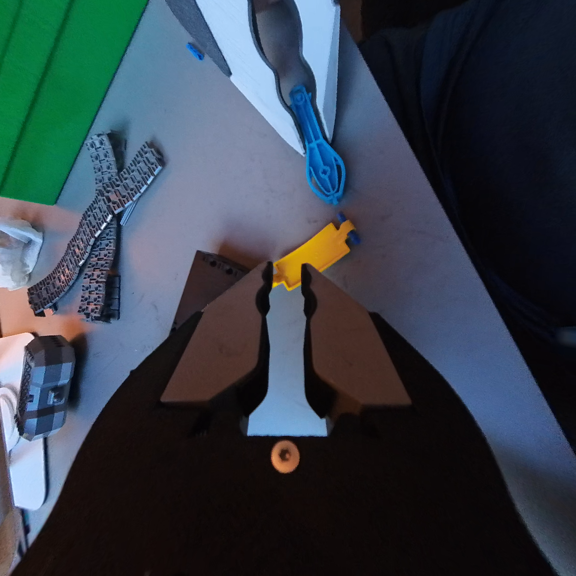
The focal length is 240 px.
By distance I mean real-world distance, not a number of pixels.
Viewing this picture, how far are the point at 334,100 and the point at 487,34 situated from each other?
116 mm

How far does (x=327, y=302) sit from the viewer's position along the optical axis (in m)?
0.100

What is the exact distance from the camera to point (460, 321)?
0.140m

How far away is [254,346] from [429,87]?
0.871ft

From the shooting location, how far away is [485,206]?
0.169 metres

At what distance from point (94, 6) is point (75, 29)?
2.9cm

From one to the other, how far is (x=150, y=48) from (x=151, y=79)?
34mm

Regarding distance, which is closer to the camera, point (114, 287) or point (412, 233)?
point (412, 233)

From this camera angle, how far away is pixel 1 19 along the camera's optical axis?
199 millimetres

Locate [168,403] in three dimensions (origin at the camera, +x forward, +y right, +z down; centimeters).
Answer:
(6.4, -3.2, 3.0)

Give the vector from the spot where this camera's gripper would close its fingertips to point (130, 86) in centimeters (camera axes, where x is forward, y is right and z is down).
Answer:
(11.1, -17.2, -20.5)

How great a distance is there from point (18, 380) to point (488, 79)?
597mm

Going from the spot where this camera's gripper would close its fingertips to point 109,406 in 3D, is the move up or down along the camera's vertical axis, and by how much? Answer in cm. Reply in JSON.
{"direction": "down", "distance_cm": 4.6}

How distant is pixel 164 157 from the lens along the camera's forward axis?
9.46 inches

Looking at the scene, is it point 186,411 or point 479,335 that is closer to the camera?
point 186,411

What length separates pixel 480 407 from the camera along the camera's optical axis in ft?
0.445

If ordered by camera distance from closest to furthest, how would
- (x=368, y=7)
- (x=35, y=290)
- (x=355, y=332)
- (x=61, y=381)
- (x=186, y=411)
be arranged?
(x=186, y=411), (x=355, y=332), (x=61, y=381), (x=35, y=290), (x=368, y=7)

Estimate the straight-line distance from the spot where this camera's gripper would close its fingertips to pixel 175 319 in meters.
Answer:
0.110

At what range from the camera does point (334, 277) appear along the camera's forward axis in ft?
0.560

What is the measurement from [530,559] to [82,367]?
381 millimetres

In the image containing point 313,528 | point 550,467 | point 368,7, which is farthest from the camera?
point 368,7

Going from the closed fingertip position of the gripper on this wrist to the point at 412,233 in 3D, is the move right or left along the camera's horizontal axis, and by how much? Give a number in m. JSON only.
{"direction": "right", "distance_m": 0.078}

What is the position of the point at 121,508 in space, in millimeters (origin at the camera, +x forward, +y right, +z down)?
(43, -30, 39)

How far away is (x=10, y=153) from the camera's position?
0.256 m

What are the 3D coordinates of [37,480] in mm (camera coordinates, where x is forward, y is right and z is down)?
(309, -321, 246)

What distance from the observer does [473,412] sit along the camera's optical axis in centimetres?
13.7
